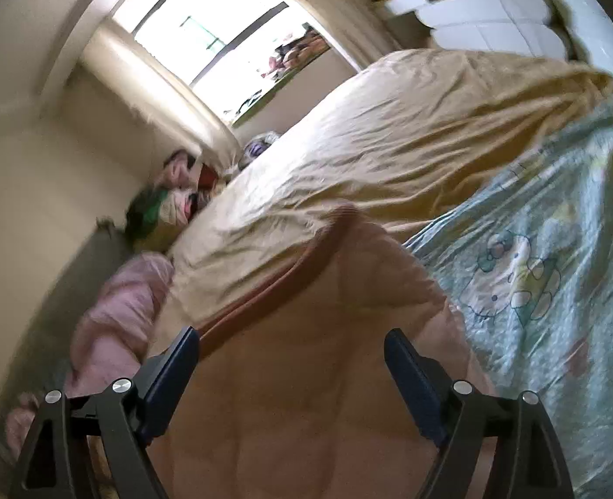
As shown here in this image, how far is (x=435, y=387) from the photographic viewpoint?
0.236 ft

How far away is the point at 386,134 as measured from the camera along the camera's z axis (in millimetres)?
544

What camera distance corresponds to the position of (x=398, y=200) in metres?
0.378

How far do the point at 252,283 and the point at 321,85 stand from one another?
2.247 metres

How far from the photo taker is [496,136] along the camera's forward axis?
11.84 inches

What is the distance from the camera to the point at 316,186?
0.616 metres

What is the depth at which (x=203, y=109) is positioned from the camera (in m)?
2.027

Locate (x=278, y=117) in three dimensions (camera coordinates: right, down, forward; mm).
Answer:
(-250, -1236, 2295)

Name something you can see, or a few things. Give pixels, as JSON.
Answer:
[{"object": "jacket", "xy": [315, 389]}]

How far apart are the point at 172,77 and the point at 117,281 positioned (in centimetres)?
192.7

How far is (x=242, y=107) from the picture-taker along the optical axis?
2.364 metres

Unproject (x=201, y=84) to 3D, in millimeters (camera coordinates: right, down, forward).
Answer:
(-1182, -1924, 2500)

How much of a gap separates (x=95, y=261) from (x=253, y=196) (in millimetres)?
1409

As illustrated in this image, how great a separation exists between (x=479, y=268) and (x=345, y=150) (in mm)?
494

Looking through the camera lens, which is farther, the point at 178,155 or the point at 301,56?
the point at 178,155

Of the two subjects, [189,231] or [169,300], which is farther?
[189,231]

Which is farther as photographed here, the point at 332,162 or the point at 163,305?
the point at 163,305

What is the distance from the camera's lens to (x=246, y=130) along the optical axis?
2.338m
